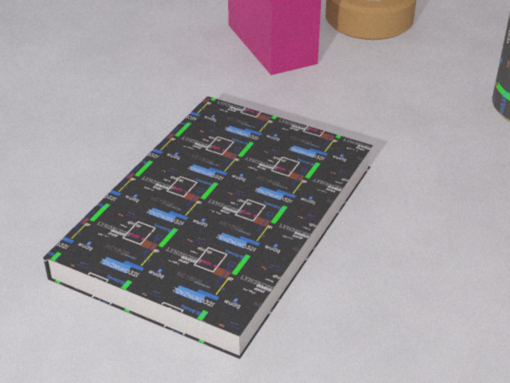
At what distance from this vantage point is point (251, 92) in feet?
2.574

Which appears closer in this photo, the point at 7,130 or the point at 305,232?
the point at 305,232

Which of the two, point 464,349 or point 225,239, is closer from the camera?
point 464,349

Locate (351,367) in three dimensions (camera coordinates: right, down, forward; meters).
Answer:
(0.061, 0.110, 0.545)

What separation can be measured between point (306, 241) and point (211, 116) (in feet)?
0.532

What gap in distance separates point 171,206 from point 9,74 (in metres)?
0.271

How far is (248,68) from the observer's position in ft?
2.677

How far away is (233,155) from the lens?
2.214 ft

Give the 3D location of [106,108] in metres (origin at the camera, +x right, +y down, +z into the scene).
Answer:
(-0.130, -0.072, 0.764)

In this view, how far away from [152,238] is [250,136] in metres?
0.137

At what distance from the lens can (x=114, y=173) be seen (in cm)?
69.4

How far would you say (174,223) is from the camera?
614 millimetres

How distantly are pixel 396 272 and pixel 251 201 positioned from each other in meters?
0.115

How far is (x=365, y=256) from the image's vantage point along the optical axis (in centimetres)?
62.1

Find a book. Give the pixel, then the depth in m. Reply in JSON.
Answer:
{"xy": [213, 223], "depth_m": 0.614}

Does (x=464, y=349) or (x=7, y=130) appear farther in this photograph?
(x=7, y=130)

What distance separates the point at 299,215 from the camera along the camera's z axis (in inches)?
24.47

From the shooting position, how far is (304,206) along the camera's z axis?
2.064ft
